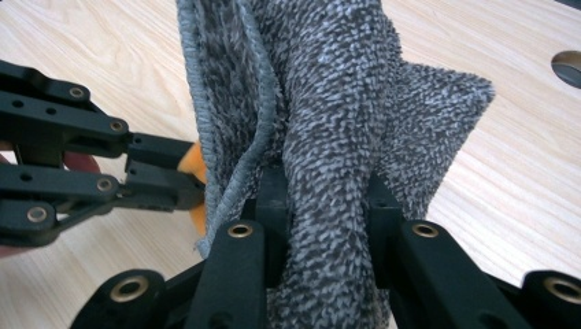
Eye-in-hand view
Distance of the grey terry towel located at <329, 103> from the lens? Answer: 7.9 cm
hey which is further back, the spot at pixel <261, 218> or the spot at pixel <65, 244> Answer: the spot at pixel <65, 244>
For this image, determine the depth of the spot at pixel <299, 25>. Answer: 8.7 cm
Checking: how far is the spot at pixel <350, 87> from my camera right now? Answer: 8.0 cm
